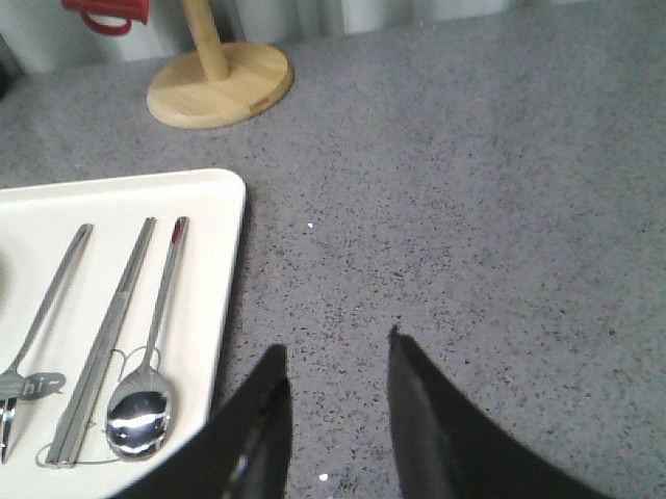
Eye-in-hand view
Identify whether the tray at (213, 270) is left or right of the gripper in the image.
Left
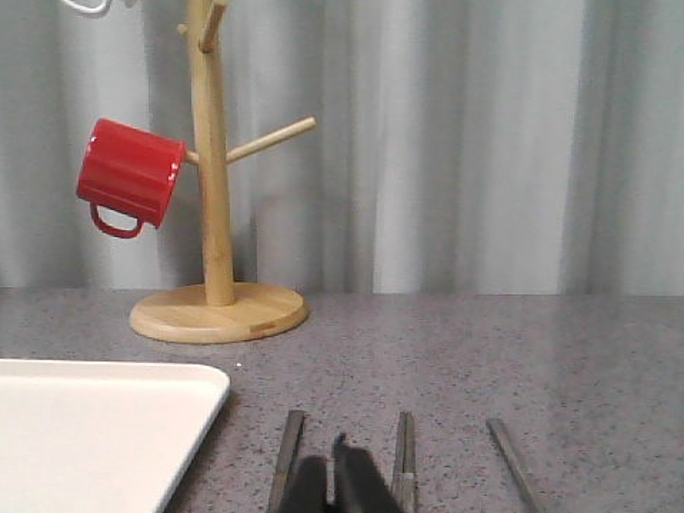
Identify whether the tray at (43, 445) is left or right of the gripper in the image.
Left
